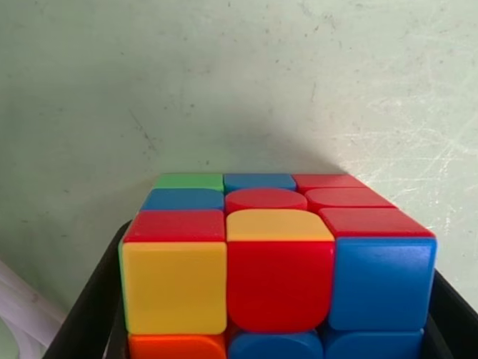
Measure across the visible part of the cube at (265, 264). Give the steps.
True size: about 2.0 cm
Edges: (227, 264), (333, 264)
Size in the image = 333 - 227 = 106 px
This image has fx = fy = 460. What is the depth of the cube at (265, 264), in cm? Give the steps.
Depth = focal length * true size / size in the image = 460 * 2.0 / 106 = 8.7 cm
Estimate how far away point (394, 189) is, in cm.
13.2
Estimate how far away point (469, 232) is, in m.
0.137
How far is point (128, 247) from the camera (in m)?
0.084
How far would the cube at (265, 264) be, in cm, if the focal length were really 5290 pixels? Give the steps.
Depth = focal length * true size / size in the image = 5290 * 2.0 / 106 = 99.8 cm
